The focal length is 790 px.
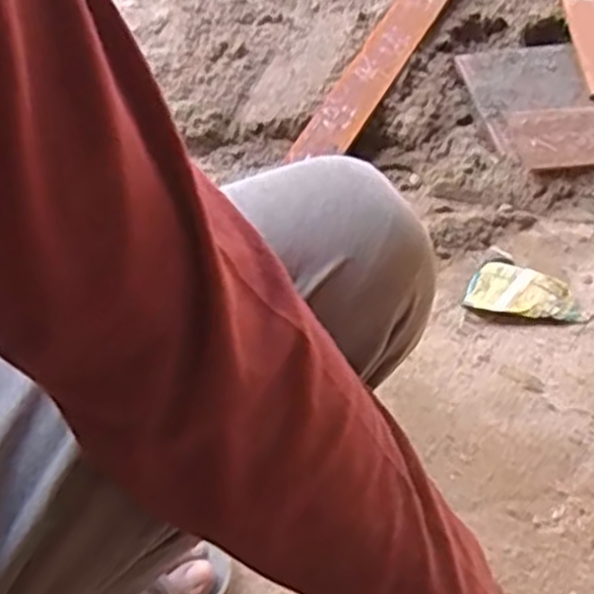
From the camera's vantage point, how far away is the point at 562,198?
1.00 m

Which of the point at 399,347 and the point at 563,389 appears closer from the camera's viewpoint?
the point at 399,347

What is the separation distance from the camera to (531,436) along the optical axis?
2.362 feet

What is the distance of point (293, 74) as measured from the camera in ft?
3.92

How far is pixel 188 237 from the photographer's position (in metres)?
0.27

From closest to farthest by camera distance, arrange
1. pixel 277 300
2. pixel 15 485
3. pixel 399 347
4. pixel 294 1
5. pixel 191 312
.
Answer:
pixel 191 312
pixel 277 300
pixel 15 485
pixel 399 347
pixel 294 1

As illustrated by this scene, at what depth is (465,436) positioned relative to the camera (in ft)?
2.35

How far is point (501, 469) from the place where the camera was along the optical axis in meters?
0.69

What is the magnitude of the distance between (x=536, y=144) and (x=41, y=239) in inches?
34.95

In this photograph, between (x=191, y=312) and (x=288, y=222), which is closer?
(x=191, y=312)

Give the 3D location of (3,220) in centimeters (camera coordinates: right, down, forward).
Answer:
(-8.8, -2.3, 24.0)

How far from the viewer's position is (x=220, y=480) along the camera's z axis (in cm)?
31.4

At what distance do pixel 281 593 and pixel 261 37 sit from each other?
905 millimetres

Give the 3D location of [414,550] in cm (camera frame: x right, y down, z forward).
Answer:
(5.5, 11.7, 36.9)

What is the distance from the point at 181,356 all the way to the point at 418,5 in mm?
1057

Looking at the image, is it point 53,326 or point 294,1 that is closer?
point 53,326

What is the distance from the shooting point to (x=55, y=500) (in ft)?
1.17

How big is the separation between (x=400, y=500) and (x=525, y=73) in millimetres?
912

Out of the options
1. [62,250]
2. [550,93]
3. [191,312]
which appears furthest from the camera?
[550,93]

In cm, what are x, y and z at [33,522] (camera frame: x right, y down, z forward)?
(-11.5, 9.8, 35.3)

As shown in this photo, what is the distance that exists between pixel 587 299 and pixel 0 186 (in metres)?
0.76

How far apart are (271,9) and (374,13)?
186 millimetres

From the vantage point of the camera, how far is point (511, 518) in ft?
2.18
